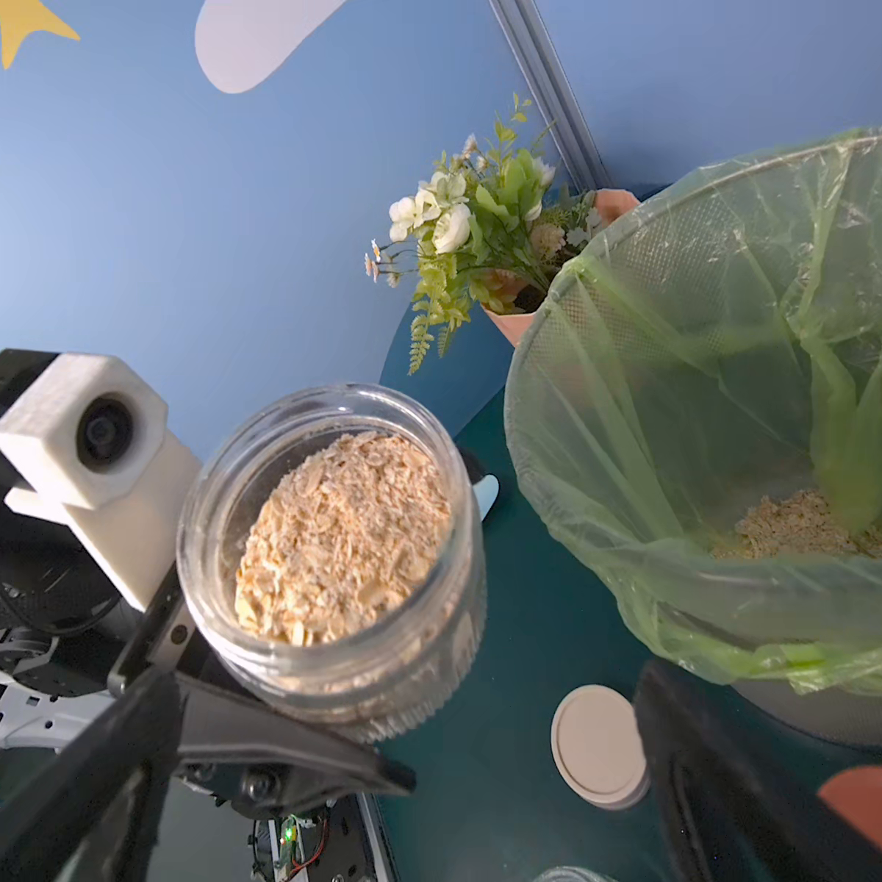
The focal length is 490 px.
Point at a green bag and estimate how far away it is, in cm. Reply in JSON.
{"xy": [836, 306], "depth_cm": 31.1}
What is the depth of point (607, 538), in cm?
21.7
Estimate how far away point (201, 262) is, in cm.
61.0
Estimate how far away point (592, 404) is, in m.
0.36
